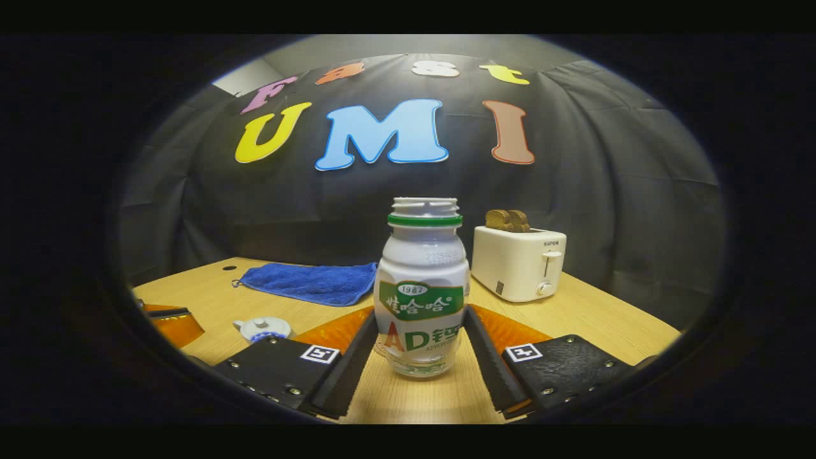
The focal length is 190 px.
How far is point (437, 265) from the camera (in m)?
0.103
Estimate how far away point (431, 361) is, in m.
0.121
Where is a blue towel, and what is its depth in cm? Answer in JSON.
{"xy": [335, 291], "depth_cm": 37.4}
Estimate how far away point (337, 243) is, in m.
0.560
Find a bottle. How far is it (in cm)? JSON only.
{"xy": [423, 269], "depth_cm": 10.3}
